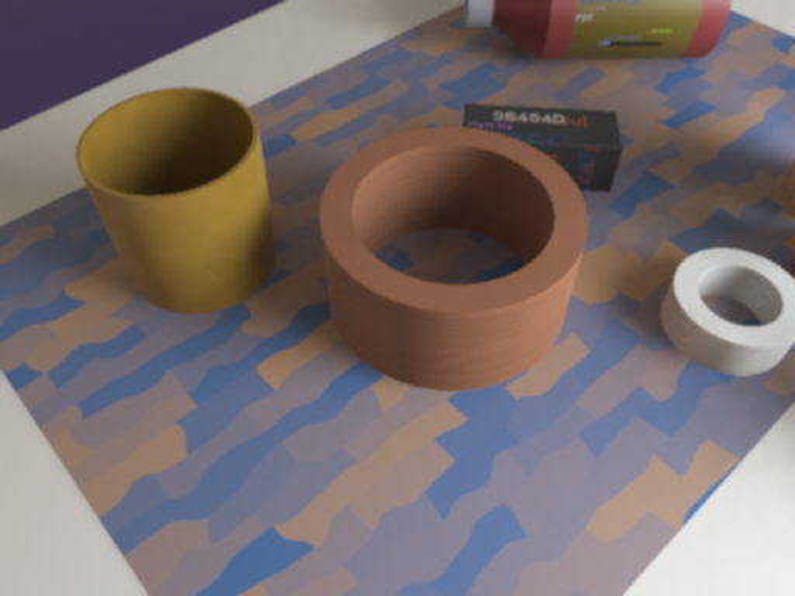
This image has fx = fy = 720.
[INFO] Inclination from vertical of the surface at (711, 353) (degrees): 0
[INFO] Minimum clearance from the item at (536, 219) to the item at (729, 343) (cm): 4
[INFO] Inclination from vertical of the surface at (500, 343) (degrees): 0
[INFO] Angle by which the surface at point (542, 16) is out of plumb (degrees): 8
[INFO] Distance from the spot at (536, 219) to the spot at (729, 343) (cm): 9
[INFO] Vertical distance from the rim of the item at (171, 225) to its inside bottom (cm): 6
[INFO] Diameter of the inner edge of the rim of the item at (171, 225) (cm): 6
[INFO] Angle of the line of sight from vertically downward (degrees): 40
